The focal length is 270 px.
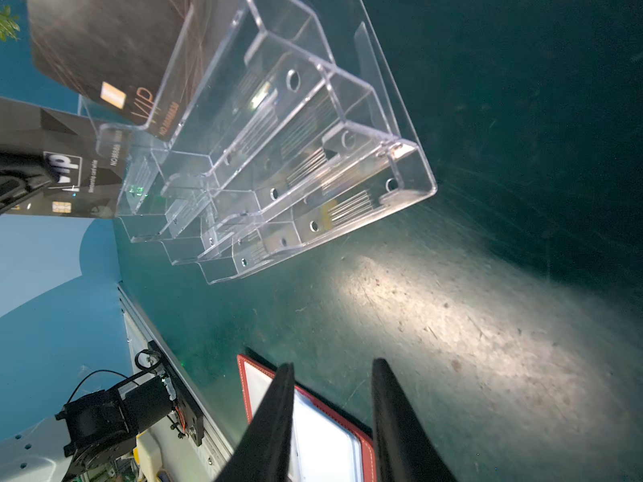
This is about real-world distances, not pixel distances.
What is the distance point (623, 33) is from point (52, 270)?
2.605 ft

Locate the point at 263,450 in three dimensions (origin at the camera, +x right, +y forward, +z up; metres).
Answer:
(-0.014, 0.068, -0.048)

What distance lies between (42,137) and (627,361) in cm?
27.0

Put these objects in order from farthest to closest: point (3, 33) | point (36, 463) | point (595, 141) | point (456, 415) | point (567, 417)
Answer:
point (3, 33), point (36, 463), point (456, 415), point (567, 417), point (595, 141)

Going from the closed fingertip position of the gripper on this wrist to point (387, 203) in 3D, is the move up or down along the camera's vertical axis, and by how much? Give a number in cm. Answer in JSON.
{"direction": "up", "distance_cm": 6.6}

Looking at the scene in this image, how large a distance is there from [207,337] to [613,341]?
0.36 meters

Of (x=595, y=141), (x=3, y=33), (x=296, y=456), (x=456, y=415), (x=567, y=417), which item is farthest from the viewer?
(x=3, y=33)

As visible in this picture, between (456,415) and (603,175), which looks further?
(456,415)

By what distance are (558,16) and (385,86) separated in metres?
0.06

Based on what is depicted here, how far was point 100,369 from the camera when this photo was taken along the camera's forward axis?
2.182 feet

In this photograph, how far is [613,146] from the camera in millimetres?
85

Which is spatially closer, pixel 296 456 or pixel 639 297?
pixel 639 297

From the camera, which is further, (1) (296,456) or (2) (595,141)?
(1) (296,456)

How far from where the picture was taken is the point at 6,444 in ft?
1.06

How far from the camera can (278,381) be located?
0.300 feet

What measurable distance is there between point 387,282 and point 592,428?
92 mm

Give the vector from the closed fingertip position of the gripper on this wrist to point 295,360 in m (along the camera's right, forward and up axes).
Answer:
(-0.021, 0.128, -0.044)

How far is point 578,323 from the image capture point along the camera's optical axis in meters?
0.10

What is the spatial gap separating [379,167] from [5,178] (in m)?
0.19

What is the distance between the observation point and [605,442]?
103 millimetres

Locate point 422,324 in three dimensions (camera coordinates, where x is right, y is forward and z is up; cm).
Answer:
(5.3, 14.2, -4.0)

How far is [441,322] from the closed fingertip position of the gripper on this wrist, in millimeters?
72

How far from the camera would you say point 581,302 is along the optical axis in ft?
0.33

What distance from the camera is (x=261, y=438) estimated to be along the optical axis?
71 millimetres

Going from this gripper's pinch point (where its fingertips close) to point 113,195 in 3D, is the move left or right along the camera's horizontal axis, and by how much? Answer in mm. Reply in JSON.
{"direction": "left", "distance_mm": 141}

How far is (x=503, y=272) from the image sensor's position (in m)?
0.11

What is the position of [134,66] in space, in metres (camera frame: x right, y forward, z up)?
(-0.082, 0.115, 0.071)
